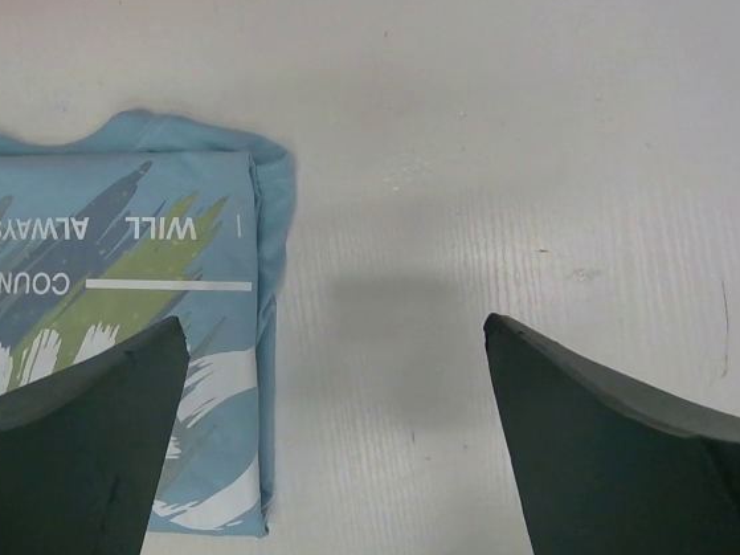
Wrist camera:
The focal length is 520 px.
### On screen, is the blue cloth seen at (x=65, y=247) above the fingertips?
Yes.

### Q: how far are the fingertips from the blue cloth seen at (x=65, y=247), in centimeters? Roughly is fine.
I estimate 21 cm.

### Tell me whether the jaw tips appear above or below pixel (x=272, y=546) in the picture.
In the picture, the jaw tips are above pixel (x=272, y=546).

